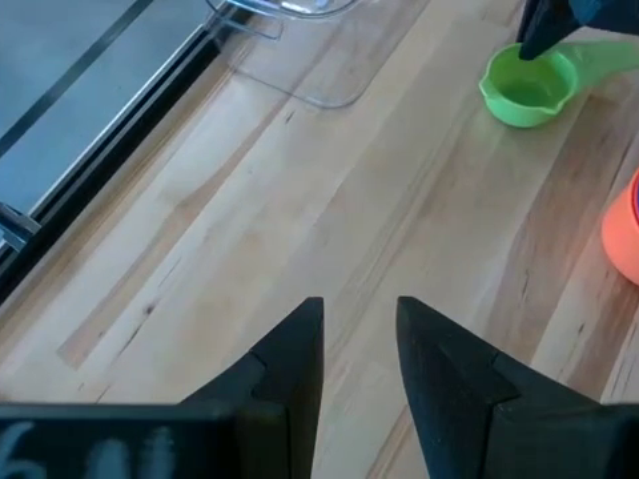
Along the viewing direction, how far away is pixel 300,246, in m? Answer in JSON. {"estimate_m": 0.329}
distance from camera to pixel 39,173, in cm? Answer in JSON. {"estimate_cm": 153.7}
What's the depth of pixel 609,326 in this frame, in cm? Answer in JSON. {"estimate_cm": 27.6}
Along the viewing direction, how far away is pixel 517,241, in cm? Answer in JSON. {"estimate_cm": 30.8}
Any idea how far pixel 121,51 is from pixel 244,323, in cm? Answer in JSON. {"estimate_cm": 182.5}
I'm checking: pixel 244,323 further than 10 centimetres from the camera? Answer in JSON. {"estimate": true}
